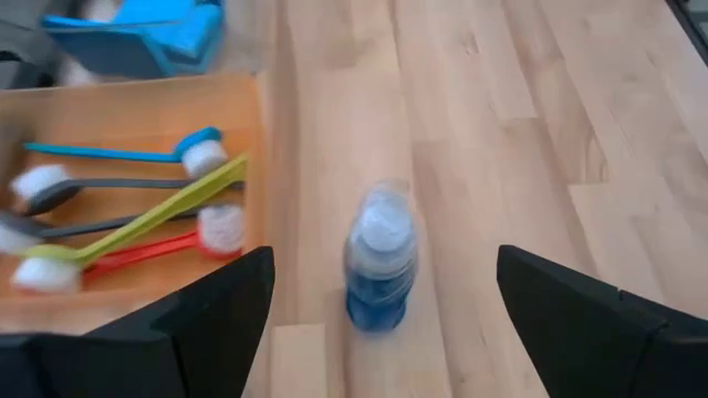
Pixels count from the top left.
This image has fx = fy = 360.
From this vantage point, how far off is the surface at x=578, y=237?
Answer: Approx. 31 centimeters
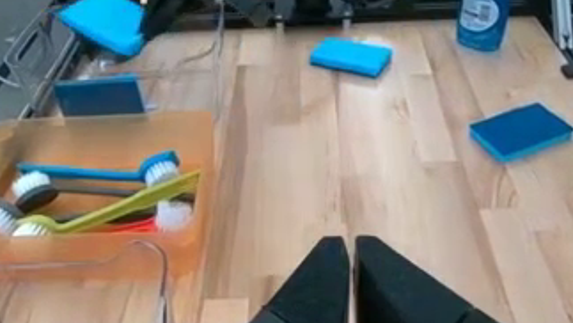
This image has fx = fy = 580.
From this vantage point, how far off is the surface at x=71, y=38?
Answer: Approx. 83 centimeters
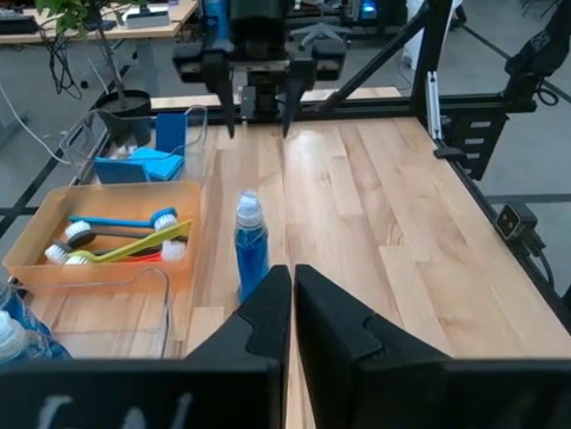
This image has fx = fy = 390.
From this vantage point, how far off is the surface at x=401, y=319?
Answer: Approx. 51 centimeters
